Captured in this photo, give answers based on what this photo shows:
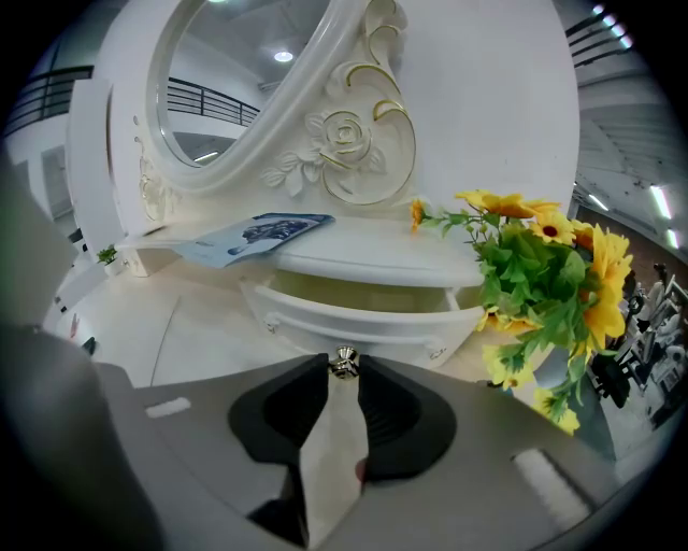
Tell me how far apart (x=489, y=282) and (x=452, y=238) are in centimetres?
6.5

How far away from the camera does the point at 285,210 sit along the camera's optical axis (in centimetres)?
22.4

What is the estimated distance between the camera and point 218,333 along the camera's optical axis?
155mm

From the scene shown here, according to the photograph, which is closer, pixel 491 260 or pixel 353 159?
pixel 491 260

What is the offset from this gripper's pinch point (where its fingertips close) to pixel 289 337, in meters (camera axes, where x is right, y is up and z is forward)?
(-0.035, 0.005, 0.011)

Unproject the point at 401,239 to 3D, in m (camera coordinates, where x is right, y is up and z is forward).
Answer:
(0.053, 0.033, 0.141)

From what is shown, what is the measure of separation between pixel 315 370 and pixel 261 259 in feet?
0.275

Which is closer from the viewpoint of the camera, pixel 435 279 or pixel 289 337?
pixel 435 279

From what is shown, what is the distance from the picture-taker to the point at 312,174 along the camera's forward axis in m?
0.191

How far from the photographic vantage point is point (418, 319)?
9.6 cm

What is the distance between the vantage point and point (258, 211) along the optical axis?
23.0cm

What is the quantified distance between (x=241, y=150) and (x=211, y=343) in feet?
0.833

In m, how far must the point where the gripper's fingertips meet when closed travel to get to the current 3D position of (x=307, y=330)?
0.023

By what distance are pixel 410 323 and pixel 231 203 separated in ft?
1.006

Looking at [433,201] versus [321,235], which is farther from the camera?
[433,201]

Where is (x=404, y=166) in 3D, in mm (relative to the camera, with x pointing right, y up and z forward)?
(72, 129, 164)

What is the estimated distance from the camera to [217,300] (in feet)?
0.643

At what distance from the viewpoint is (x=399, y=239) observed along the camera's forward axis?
141 millimetres

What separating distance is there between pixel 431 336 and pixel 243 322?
0.196 meters

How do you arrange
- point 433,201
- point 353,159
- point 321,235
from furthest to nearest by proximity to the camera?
point 433,201
point 353,159
point 321,235

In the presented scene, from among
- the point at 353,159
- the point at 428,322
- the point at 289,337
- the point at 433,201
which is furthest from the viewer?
the point at 433,201

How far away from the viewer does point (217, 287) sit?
218mm

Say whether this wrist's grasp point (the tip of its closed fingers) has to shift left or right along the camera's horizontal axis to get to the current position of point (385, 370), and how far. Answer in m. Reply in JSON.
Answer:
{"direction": "right", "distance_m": 0.030}

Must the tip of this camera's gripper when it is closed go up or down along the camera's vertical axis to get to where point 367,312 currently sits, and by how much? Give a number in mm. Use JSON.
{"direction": "up", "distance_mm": 29}

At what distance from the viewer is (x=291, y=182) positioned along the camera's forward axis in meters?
0.201

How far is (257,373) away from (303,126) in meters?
0.254

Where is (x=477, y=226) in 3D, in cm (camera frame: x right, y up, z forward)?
(12.9, 4.7, 12.6)
